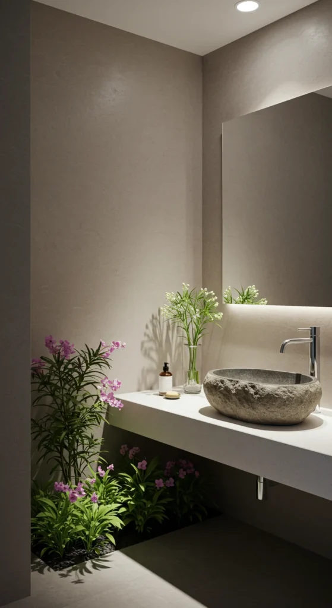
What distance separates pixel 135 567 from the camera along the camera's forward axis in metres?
2.50

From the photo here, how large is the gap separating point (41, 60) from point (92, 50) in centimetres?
30

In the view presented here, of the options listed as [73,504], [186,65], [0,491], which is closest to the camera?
[0,491]

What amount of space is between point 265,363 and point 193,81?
1664 millimetres

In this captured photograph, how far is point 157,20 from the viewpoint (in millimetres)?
2795

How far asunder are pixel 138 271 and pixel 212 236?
20.2 inches

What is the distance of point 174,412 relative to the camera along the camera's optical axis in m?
2.55

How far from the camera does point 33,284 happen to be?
2.64 meters

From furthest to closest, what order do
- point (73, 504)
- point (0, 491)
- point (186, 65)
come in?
point (186, 65)
point (73, 504)
point (0, 491)

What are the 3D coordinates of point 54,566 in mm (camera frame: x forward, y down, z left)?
(2471, 1165, 495)

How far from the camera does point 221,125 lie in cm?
313

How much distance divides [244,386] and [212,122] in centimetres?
168

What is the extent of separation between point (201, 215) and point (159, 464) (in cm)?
146

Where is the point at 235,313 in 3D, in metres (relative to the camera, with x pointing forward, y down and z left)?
(3.05, 0.05, -0.38)

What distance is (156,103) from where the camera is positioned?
3.06m

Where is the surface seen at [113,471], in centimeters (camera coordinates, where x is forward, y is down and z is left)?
(295, 89, 28)

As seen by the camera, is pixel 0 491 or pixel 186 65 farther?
pixel 186 65

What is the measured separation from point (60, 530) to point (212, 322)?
1.36m

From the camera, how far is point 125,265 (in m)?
2.96

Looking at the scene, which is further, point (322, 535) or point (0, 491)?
point (322, 535)

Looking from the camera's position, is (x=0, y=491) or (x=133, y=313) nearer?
(x=0, y=491)

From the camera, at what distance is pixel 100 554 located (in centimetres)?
260

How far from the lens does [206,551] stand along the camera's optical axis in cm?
268
